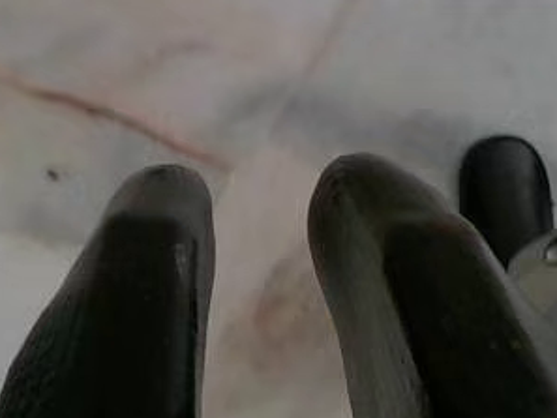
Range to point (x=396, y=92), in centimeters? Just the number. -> 64.6
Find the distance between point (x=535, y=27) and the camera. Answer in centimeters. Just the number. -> 63.0
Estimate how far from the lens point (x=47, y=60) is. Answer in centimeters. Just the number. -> 67.0
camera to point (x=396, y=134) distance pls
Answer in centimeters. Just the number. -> 65.1
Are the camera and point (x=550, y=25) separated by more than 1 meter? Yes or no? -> no
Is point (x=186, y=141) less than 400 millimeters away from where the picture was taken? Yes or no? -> no
